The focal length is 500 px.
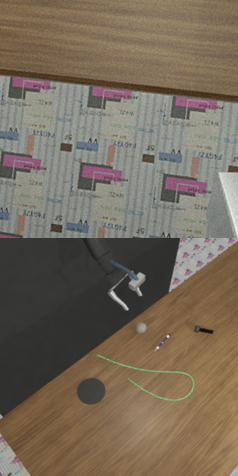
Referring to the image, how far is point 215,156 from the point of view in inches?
35.81

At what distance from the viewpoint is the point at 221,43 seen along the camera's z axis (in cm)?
16.9

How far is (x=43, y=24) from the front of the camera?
0.563 feet

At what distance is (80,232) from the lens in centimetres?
92.4

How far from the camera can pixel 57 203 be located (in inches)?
36.40
